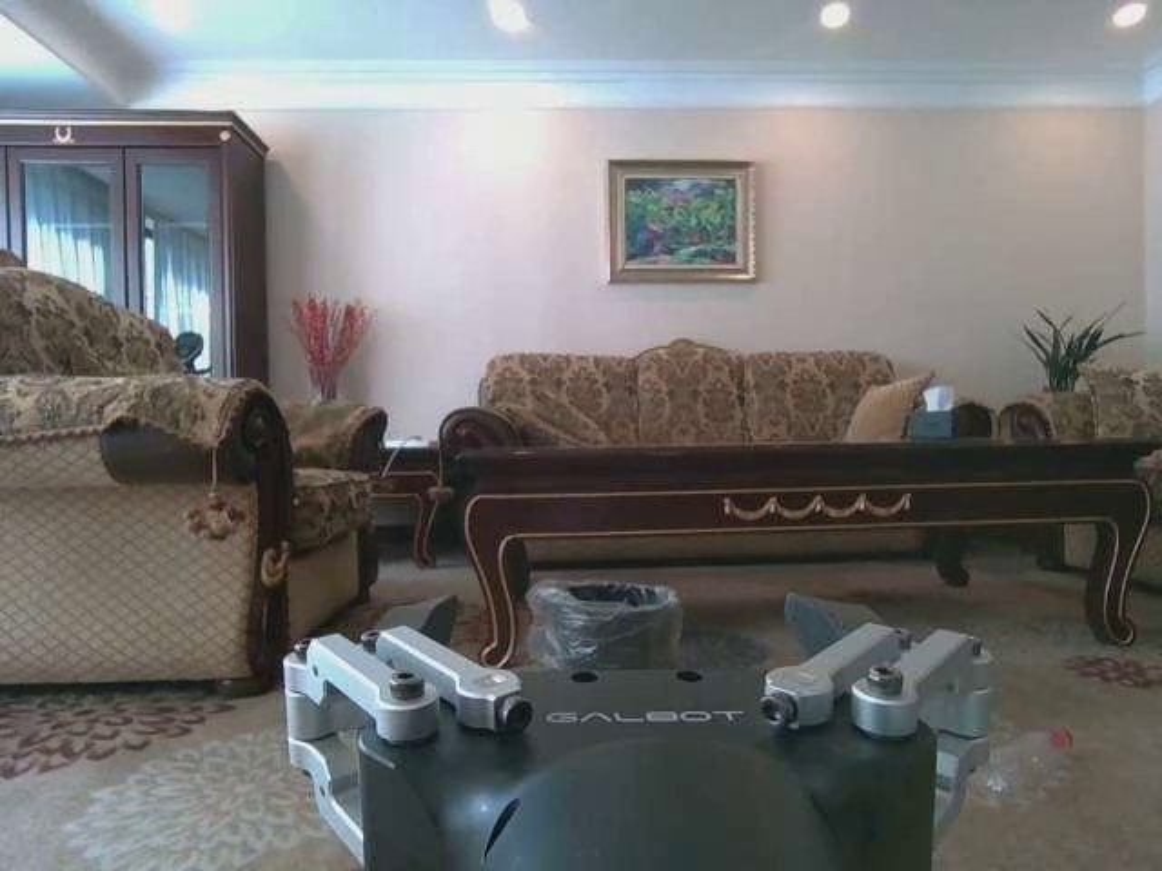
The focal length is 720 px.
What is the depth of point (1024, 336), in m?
3.841
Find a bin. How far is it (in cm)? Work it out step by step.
Location: (603, 623)
Opposite edges: (532, 626), (681, 626)
Size in pixels = 681 − 532 = 149 px
Actual size ≈ 24.5 cm
Distance = focal length × actual size / size in pixels = 720 × 24.5 / 149 = 118.4 cm
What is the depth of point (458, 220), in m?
3.733
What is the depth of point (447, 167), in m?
3.728
